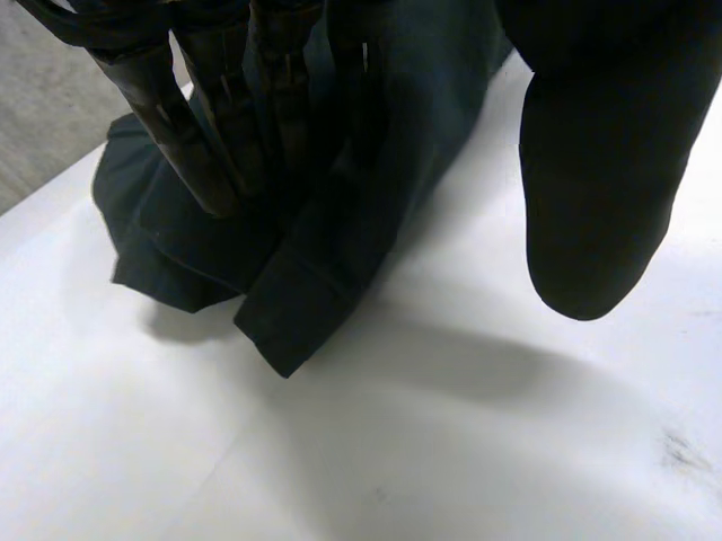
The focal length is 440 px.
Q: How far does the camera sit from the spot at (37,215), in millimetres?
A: 487 millimetres
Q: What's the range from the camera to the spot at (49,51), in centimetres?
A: 52.5 centimetres
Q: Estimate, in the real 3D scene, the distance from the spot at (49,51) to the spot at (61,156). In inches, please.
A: 4.8 inches
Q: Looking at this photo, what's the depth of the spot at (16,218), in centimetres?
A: 49.9 centimetres
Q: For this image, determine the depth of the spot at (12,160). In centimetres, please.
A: 51.9 centimetres
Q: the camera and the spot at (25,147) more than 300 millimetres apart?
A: Yes
